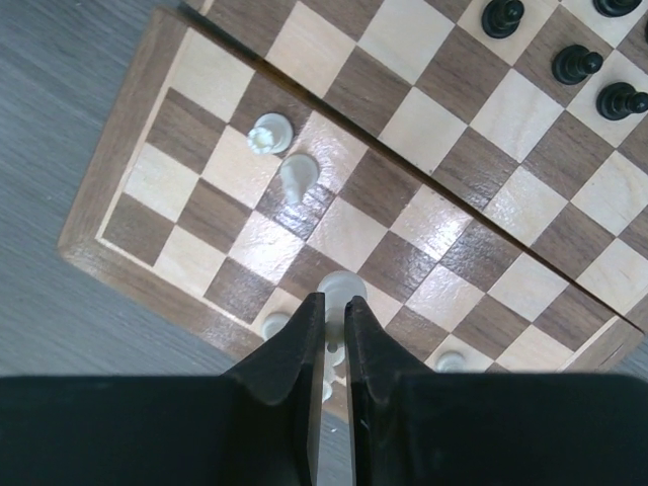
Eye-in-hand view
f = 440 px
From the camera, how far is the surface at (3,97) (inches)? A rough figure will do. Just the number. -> 10
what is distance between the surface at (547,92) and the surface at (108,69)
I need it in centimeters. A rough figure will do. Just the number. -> 22
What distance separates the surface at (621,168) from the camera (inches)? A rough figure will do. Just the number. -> 8
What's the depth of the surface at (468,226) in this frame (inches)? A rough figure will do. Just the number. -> 8
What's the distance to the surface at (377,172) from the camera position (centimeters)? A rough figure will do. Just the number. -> 21
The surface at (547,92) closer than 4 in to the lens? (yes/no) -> No
